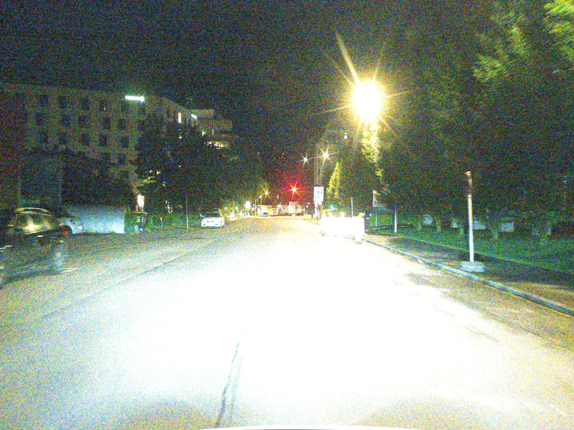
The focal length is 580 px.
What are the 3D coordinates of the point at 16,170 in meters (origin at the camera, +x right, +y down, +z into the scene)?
(-15.03, -2.37, 32.17)

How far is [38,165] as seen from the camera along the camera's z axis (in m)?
38.7

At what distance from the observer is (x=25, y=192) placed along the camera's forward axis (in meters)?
37.4

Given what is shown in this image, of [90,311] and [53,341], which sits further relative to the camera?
[90,311]

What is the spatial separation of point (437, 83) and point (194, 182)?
122 ft

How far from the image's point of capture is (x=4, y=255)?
37.0 ft

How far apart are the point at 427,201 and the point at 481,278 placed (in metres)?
15.7

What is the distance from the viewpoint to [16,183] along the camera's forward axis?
32.7 meters

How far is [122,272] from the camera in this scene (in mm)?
13851

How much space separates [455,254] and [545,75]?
6.41 m

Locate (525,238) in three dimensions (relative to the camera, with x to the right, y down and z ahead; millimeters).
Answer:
(9601, 906, 23325)

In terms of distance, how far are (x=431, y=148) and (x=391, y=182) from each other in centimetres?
891

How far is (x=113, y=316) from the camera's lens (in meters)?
8.08

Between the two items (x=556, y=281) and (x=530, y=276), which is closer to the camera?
(x=556, y=281)

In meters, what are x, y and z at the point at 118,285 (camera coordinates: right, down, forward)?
(-3.32, 1.31, 11.42)

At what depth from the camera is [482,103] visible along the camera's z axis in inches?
648

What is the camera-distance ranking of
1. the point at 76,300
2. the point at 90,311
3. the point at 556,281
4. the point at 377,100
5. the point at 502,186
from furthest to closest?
the point at 377,100, the point at 502,186, the point at 556,281, the point at 76,300, the point at 90,311

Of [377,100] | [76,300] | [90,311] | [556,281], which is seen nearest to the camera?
[90,311]

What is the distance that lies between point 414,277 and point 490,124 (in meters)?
5.73

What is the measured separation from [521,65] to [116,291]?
11066mm

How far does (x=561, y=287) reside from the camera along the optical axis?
442 inches

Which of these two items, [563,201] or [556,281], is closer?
[556,281]

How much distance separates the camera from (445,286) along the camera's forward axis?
1206 centimetres
